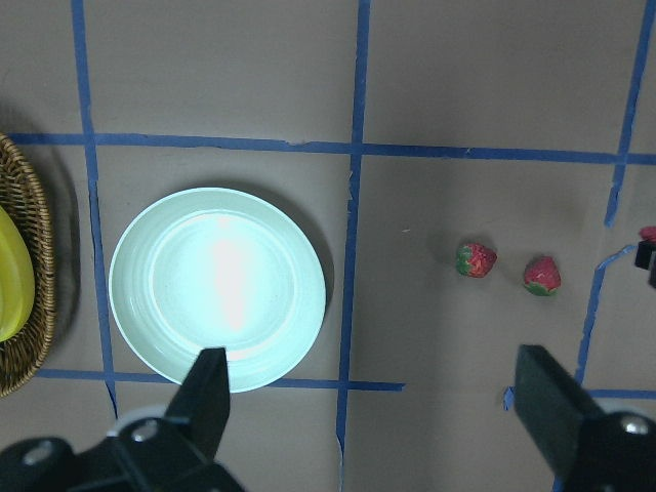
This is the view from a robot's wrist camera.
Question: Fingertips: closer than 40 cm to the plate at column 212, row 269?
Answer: Yep.

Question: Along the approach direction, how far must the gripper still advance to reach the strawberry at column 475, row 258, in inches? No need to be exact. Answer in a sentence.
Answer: The approach depth from the fingertips to the strawberry at column 475, row 258 is about 11 in.

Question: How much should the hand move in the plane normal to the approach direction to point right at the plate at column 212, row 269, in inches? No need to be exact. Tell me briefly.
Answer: Shift 5 in left and 2 in down.

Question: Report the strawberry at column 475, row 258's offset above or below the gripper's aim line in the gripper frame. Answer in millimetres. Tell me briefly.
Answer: Shift 30 mm down.

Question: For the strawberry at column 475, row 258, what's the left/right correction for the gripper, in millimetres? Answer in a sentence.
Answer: For the fingers to line up with the strawberry at column 475, row 258, the hand should shift 106 mm right.

